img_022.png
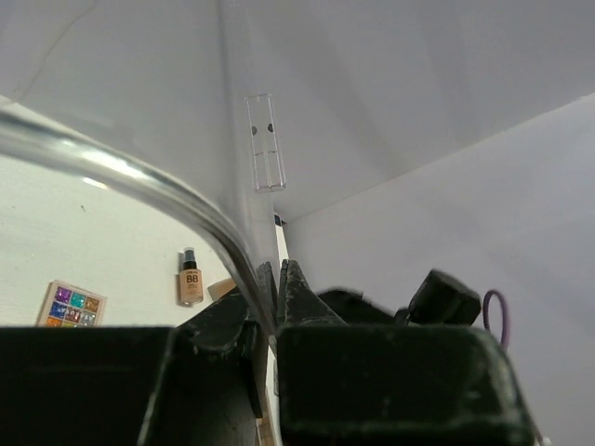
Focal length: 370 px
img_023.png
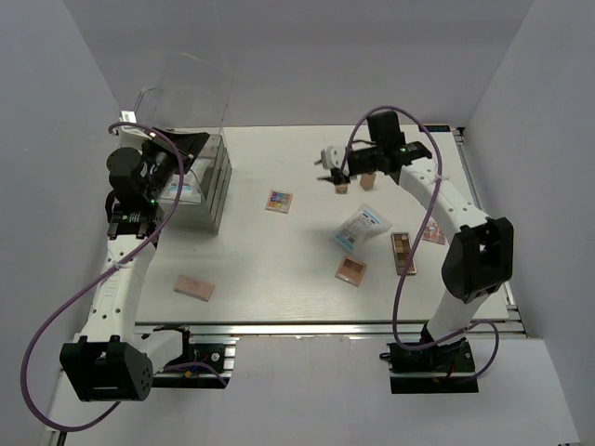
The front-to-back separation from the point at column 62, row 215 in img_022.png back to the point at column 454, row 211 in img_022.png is 39.9 cm.
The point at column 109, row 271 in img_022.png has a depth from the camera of 51.5 cm.
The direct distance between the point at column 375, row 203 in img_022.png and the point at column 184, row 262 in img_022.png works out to 56.7 cm.
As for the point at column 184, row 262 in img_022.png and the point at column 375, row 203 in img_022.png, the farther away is the point at column 375, row 203 in img_022.png.
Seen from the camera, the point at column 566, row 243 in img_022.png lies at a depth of 74.8 cm.
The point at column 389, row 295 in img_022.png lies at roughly 91.5 cm from the camera.
